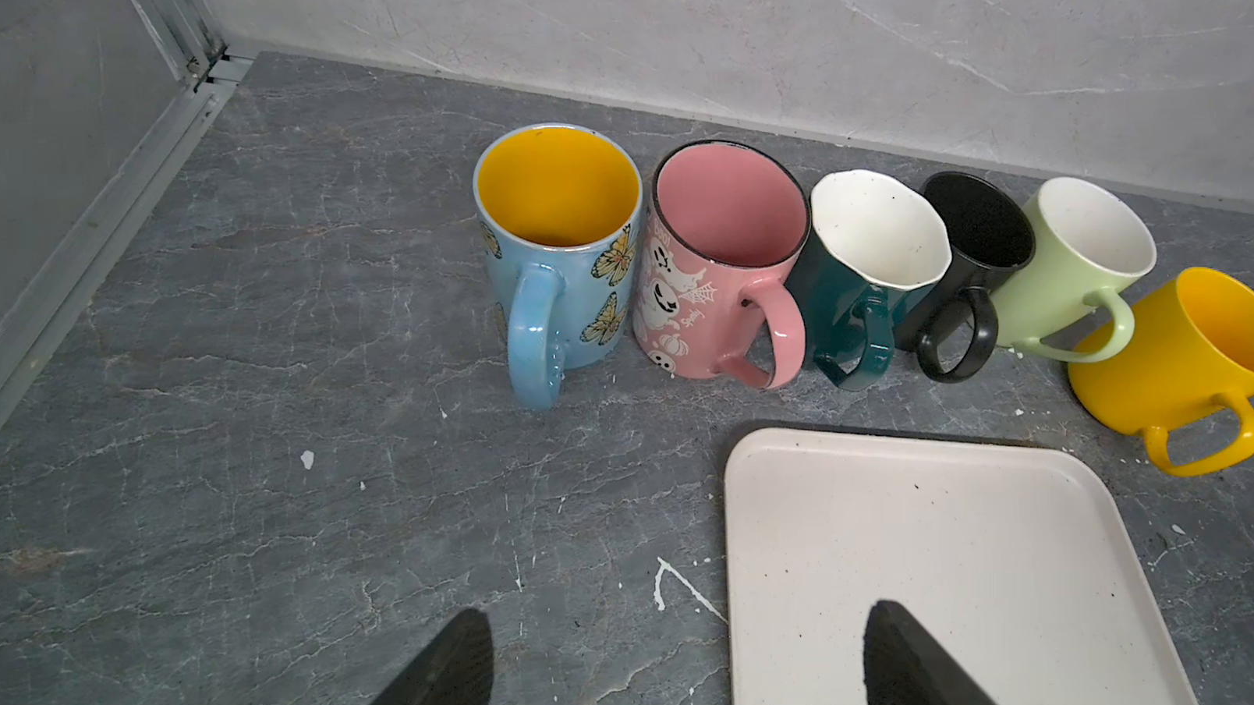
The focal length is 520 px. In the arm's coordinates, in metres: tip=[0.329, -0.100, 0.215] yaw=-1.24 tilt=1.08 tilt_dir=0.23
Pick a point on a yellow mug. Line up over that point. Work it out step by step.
Yellow mug: at (1213, 349)
Spot straight below the gripper: (604, 700)
Offset right in the picture ~ 0.351 m
Offset up in the picture ~ 0.162 m
Picture right, in the arm's axes = (cos(yaw), sin(yaw)) = (cos(-1.24), sin(-1.24)) = (0.325, -0.946)
Picture up, in the arm's axes = (-sin(yaw), cos(yaw)) = (0.946, 0.325)
Move = offset right * picture right + offset up * picture up = 0.351 * (0.325, -0.946) + 0.162 * (0.946, 0.325) = (0.267, -0.279) m
Target = tip + move = (0.329, -0.100) + (0.267, -0.279) = (0.596, -0.379) m
Distance to move = sqrt(0.267**2 + (-0.279)**2) = 0.386 m
Already lined up (within 0.02 m)? 0.386 >= 0.02, so no
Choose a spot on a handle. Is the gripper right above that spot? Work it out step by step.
Handle: at (1245, 447)
Spot straight below the gripper: (604, 700)
Offset right in the picture ~ 0.370 m
Offset up in the picture ~ 0.115 m
Picture right, in the arm's axes = (cos(yaw), sin(yaw)) = (cos(-1.24), sin(-1.24)) = (0.325, -0.946)
Picture up, in the arm's axes = (-sin(yaw), cos(yaw)) = (0.946, 0.325)
Move = offset right * picture right + offset up * picture up = 0.370 * (0.325, -0.946) + 0.115 * (0.946, 0.325) = (0.229, -0.313) m
Target = tip + move = (0.329, -0.100) + (0.229, -0.313) = (0.558, -0.413) m
Distance to move = sqrt(0.229**2 + (-0.313)**2) = 0.388 m
Lined up (within 0.02 m)? 0.388 >= 0.02, so no
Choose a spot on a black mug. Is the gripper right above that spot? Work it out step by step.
Black mug: at (990, 232)
Spot straight below the gripper: (604, 700)
Offset right in the picture ~ 0.246 m
Offset up in the picture ~ 0.255 m
Picture right, in the arm's axes = (cos(yaw), sin(yaw)) = (cos(-1.24), sin(-1.24)) = (0.325, -0.946)
Picture up, in the arm's axes = (-sin(yaw), cos(yaw)) = (0.946, 0.325)
Move = offset right * picture right + offset up * picture up = 0.246 * (0.325, -0.946) + 0.255 * (0.946, 0.325) = (0.321, -0.150) m
Target = tip + move = (0.329, -0.100) + (0.321, -0.150) = (0.650, -0.250) m
Distance to move = sqrt(0.321**2 + (-0.150)**2) = 0.354 m
Lined up (within 0.02 m)? 0.354 >= 0.02, so no
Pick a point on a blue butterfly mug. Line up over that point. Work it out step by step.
Blue butterfly mug: at (558, 186)
Spot straight below the gripper: (604, 700)
Offset right in the picture ~ -0.049 m
Offset up in the picture ~ 0.235 m
Picture right, in the arm's axes = (cos(yaw), sin(yaw)) = (cos(-1.24), sin(-1.24)) = (0.325, -0.946)
Picture up, in the arm's axes = (-sin(yaw), cos(yaw)) = (0.946, 0.325)
Move = offset right * picture right + offset up * picture up = -0.049 * (0.325, -0.946) + 0.235 * (0.946, 0.325) = (0.206, 0.123) m
Target = tip + move = (0.329, -0.100) + (0.206, 0.123) = (0.535, 0.023) m
Distance to move = sqrt(0.206**2 + 0.123**2) = 0.240 m
Already lined up (within 0.02 m)? 0.240 >= 0.02, so no
